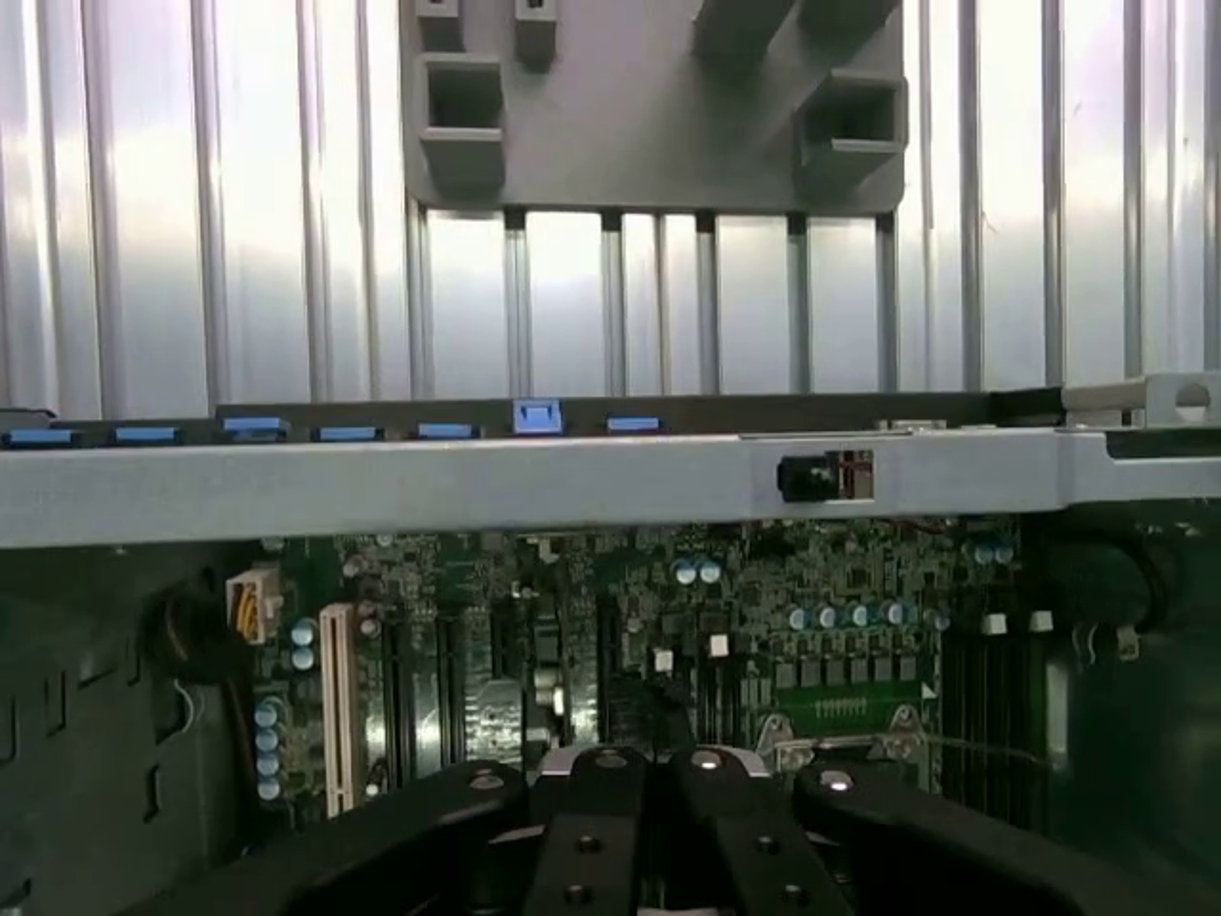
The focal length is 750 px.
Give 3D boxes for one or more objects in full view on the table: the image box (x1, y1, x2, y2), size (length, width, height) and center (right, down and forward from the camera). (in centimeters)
- gray plastic fixture: [418, 53, 506, 195], [3.7, 2.9, 4.3], [-5.5, -12.2, 28.3] cm
- gray plastic fixture: [794, 69, 906, 197], [3.5, 3.3, 4.4], [9.2, -12.7, 30.1] cm

